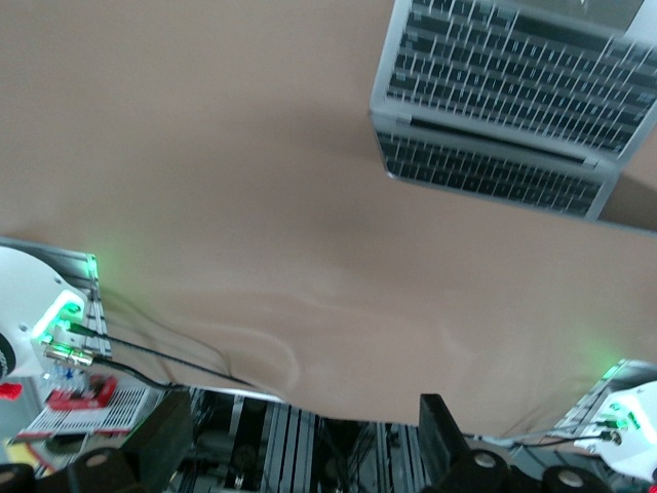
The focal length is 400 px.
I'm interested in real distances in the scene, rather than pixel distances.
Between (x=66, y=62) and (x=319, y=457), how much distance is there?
131.7 centimetres

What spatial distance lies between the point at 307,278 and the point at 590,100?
0.39 metres

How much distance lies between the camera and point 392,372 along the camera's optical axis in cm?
66.6

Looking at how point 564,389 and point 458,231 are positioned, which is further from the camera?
point 564,389

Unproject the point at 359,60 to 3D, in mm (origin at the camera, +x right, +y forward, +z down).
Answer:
(28, 398, -192)

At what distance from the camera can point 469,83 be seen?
403mm

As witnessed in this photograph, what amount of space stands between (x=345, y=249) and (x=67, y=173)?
353 mm

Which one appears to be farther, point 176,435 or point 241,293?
point 241,293

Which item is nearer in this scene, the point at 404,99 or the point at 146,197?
the point at 404,99

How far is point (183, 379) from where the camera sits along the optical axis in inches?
27.21

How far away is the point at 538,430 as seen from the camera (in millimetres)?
756

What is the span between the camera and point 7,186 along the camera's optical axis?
487 millimetres

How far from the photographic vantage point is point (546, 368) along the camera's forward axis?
65.2cm

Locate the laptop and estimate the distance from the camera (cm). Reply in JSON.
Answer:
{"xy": [512, 113], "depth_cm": 41.9}

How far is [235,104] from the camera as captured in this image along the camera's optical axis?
0.42 m

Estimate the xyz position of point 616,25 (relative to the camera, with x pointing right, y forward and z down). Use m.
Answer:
(0.267, 0.371, -0.212)

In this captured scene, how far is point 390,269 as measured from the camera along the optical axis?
54.5 cm

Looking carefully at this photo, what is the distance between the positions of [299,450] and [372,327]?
0.96 meters
